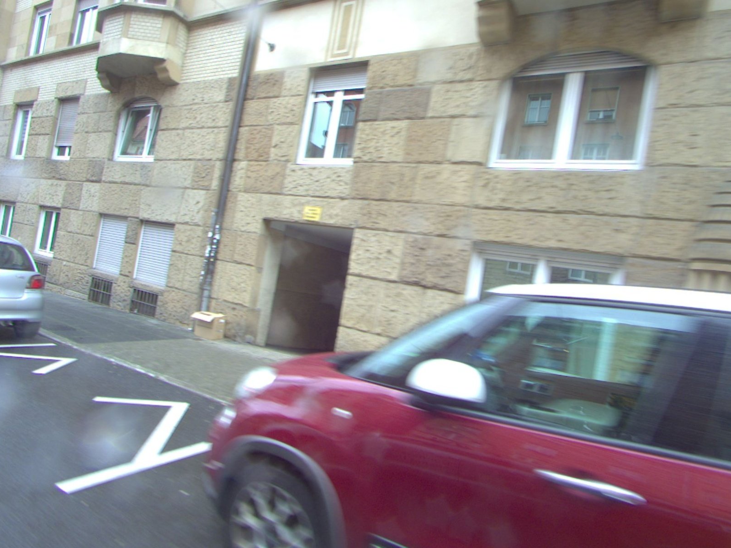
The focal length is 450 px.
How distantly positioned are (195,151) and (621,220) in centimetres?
860

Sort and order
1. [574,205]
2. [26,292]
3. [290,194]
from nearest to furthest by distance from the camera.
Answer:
[574,205]
[26,292]
[290,194]

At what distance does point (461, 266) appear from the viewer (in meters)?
6.56

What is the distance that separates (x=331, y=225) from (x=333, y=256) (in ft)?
12.9

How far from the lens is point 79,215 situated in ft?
41.3

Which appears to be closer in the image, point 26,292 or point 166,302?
point 26,292

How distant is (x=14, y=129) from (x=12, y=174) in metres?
1.67

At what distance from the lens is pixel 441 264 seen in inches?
265

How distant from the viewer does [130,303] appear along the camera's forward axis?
1092 centimetres

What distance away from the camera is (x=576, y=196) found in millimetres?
5803

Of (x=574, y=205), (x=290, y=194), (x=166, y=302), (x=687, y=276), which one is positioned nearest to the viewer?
(x=687, y=276)

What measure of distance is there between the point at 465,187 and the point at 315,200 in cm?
282

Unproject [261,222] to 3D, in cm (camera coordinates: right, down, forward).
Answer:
(-201, -95, 885)

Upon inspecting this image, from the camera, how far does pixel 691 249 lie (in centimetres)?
508

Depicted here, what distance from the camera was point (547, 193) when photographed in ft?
19.7

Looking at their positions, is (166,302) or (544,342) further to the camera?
(166,302)

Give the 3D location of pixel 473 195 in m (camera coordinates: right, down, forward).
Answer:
(1.58, -1.10, 6.60)

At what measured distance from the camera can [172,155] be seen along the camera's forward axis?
10.6m

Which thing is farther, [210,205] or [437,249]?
[210,205]

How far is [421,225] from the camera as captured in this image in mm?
6973

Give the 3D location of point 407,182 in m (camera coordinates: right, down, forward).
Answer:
(0.67, -1.39, 7.16)

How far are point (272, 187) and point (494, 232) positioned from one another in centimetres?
447

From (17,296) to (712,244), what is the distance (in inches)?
358
